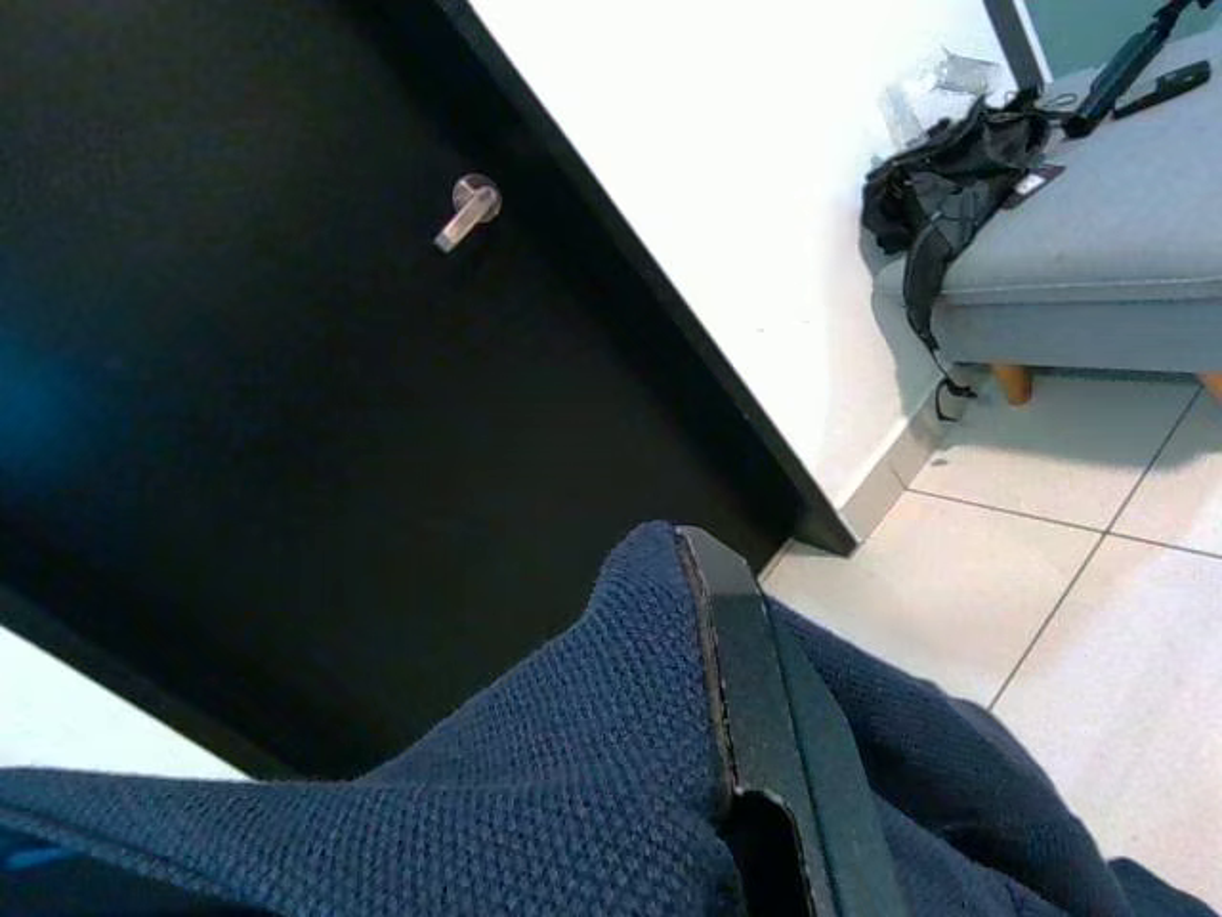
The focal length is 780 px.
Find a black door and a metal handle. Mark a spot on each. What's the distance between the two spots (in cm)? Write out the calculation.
Black door: at (287, 346), depth ≈ 96.3 cm
Metal handle: at (463, 211), depth ≈ 104.8 cm
Offset in the image plane ≈ 28.1 cm
Depth offset = 104.8 - 96.3 = 8.5 cm
Straight-line distance = √(offset in the image plane² + depth offset²) = √(28.1² + 8.5²) = 29.4 cm
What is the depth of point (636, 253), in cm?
105.2
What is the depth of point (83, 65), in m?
0.831
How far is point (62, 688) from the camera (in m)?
0.824
